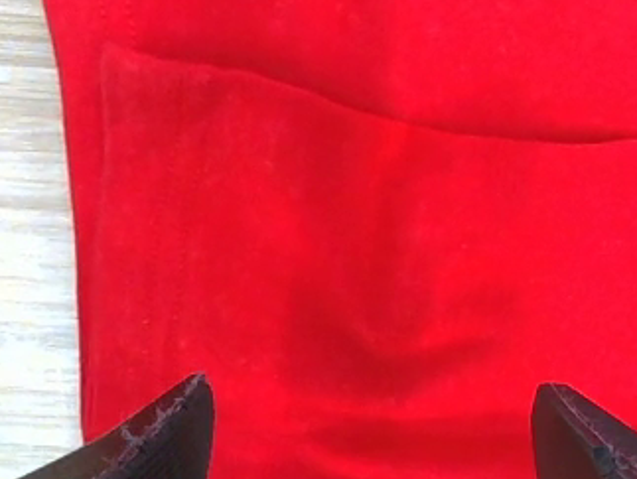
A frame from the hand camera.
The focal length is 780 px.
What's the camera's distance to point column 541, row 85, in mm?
194
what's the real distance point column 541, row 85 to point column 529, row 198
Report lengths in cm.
2.8
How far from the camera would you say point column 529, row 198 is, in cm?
19.6
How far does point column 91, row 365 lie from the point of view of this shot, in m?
0.201
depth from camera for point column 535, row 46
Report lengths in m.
0.194
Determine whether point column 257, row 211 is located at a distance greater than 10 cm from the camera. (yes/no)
Yes
